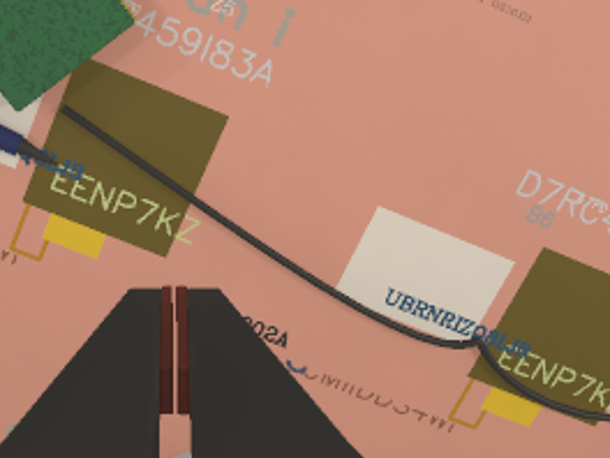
**is the sponge @ (x=47, y=26) further away than 20 centimeters from cam
(Y/N)**
Y

**What is the distance between the camera and the surface at (x=322, y=31)? No need to be exact. Tell me briefly.**
The camera is 43 centimeters from the surface at (x=322, y=31).

**What is the distance between the surface at (x=322, y=31) and the sponge @ (x=47, y=26), measured point to point? No need to be exact. Tell me briefly.**
roughly 17 centimeters

